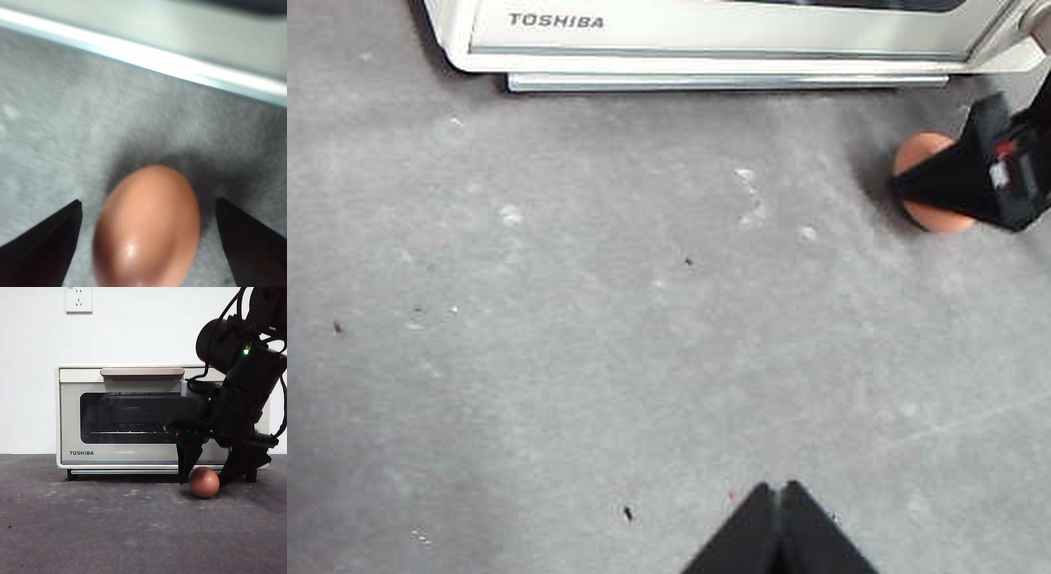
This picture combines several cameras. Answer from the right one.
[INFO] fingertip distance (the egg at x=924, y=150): 37.1 centimetres
